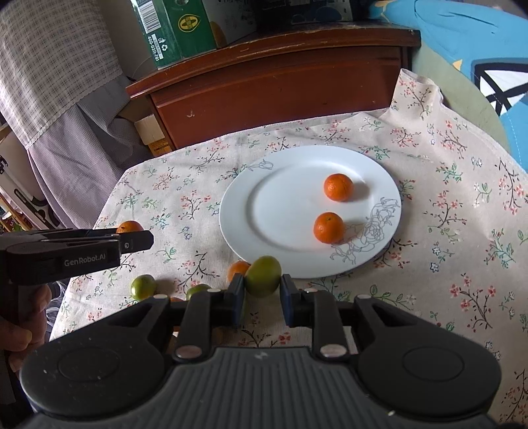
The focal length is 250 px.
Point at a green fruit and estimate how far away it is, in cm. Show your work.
Location: (263, 276)
Edge pixels: (251, 294), (275, 258)
Apparent size = √((275 - 251)² + (294 - 258)²) = 43 px
Real size ≈ 2.6 cm
Depth = focal length · real size / apparent size = 250 · 2.6 / 43 = 15.1 cm
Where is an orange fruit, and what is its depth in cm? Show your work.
Location: (329, 227)
Edge pixels: (325, 243), (333, 213)
Apparent size = √((333 - 325)² + (243 - 213)²) = 31 px
Real size ≈ 2.9 cm
Depth = focal length · real size / apparent size = 250 · 2.9 / 31 = 23.4 cm
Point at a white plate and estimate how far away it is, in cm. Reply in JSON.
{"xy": [270, 207], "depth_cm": 28.4}
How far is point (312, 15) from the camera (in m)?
0.398
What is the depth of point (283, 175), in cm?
31.7
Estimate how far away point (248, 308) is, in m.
0.215
